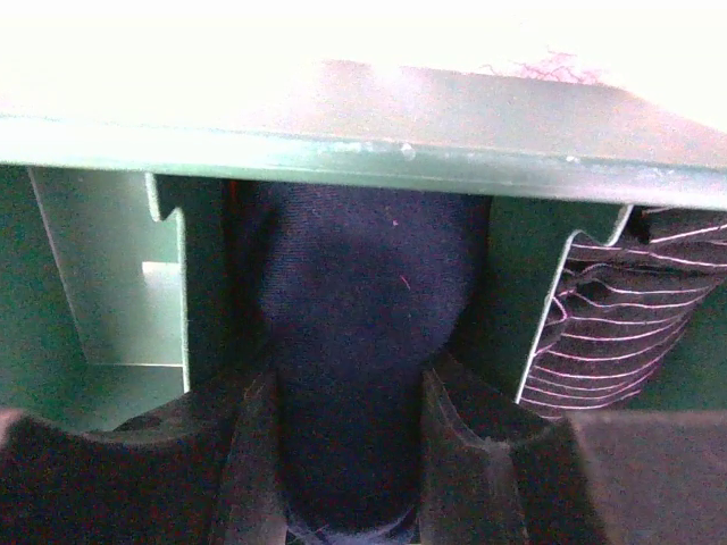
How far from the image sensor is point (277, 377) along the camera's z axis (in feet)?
0.346

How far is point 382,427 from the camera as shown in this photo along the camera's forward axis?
0.357 feet

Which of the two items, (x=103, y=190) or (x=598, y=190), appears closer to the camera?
(x=598, y=190)

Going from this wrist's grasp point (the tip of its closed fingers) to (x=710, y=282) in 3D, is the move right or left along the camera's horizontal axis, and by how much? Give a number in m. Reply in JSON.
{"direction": "right", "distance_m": 0.072}

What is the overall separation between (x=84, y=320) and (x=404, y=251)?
127 mm

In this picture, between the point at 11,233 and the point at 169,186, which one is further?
the point at 11,233

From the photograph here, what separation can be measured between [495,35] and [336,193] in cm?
6.9

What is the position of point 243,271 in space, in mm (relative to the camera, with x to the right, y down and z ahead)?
(-24, 0, 98)

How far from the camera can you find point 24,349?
0.441 ft

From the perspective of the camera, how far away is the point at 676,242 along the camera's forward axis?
0.083 metres

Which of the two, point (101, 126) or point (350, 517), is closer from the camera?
point (101, 126)

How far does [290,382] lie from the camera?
0.105 m

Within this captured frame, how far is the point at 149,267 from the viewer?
0.156 m

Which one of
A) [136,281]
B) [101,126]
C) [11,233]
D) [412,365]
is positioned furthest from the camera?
[136,281]

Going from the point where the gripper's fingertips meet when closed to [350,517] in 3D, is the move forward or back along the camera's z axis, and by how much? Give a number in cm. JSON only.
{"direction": "back", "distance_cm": 3.5}

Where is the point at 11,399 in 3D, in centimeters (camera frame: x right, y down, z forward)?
(-9.2, 3.3, 12.9)

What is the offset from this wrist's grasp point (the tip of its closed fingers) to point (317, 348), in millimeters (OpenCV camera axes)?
(-7, -3, -50)

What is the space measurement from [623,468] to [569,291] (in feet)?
0.237

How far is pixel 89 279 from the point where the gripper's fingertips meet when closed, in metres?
0.087

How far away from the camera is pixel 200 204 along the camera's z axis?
2.96 inches

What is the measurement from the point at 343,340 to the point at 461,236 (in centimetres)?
3.1

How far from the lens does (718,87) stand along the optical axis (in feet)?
0.436

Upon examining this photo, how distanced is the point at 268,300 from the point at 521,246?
0.161 ft

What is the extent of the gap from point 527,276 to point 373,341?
3.3 cm

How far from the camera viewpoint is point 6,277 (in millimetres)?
125

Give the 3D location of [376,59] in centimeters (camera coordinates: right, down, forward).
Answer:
(0.3, -5.4, 12.4)

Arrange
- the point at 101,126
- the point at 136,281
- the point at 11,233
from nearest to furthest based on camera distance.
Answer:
the point at 101,126
the point at 11,233
the point at 136,281
